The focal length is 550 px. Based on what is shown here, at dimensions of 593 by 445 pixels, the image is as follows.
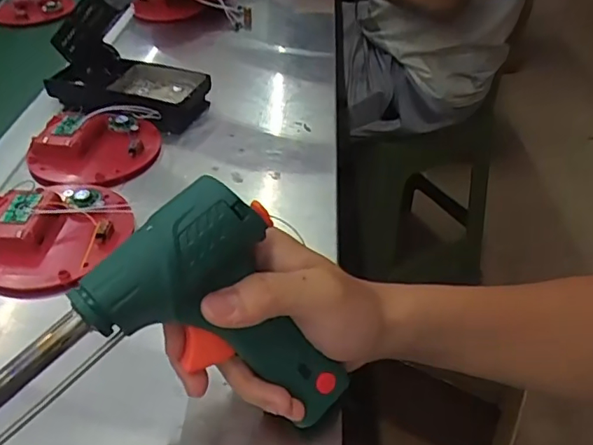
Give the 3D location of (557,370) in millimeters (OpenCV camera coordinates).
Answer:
(171, 97, 363)

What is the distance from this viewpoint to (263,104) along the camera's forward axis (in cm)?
192.6

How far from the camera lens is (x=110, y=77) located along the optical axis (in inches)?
24.78

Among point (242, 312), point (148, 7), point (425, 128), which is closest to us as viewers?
point (242, 312)

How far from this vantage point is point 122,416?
0.403m

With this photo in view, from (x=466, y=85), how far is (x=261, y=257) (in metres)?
0.865

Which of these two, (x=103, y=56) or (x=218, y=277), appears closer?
(x=218, y=277)

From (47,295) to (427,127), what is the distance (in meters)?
0.844

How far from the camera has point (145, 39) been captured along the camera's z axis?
0.857 metres

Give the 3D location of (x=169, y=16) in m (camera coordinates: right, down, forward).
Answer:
(-0.207, -0.336, 0.895)

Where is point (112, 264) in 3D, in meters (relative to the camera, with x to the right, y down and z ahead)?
(-0.081, 0.019, 0.241)

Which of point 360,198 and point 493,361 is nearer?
point 493,361

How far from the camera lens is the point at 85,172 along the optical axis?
0.502 meters

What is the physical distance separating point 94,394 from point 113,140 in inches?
9.73

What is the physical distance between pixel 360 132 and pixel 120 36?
45.5 centimetres

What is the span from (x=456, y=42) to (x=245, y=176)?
24.99 inches

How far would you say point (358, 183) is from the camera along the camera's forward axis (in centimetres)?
123.5

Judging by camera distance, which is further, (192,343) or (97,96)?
(97,96)

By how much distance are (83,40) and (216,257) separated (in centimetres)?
46.3

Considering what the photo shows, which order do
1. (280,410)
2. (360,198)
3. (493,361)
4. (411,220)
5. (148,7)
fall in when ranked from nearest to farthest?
(280,410)
(493,361)
(148,7)
(360,198)
(411,220)

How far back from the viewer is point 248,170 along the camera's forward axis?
1.682ft

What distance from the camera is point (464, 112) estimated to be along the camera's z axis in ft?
3.485

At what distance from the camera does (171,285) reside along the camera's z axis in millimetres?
242
